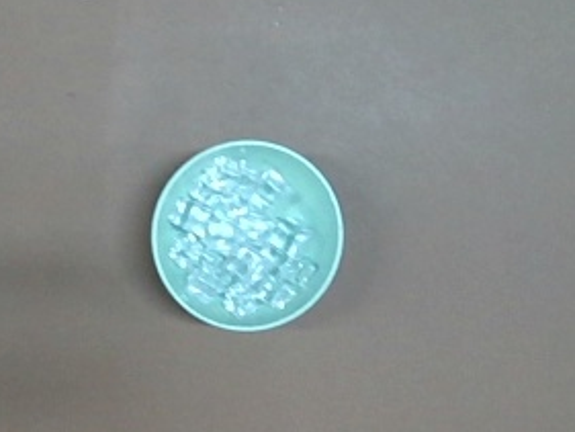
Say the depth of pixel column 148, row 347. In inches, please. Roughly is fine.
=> Roughly 24 inches from the viewpoint.
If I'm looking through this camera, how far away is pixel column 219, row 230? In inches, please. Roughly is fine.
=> It's 23 inches away.
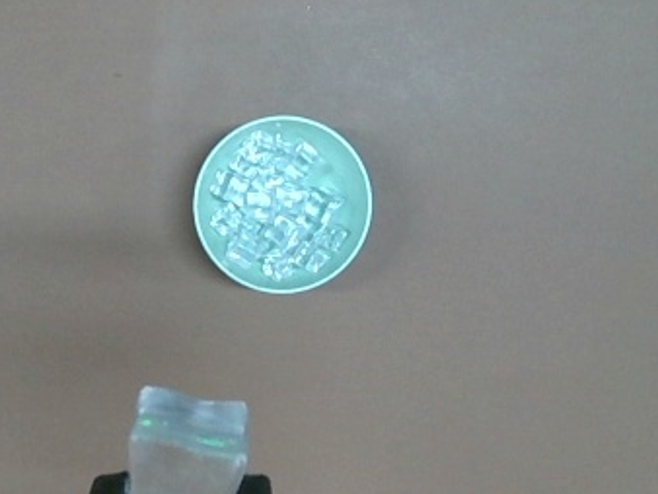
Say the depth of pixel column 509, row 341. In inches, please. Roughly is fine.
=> Roughly 26 inches from the viewpoint.
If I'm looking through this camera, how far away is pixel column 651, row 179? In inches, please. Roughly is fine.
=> It's 26 inches away.
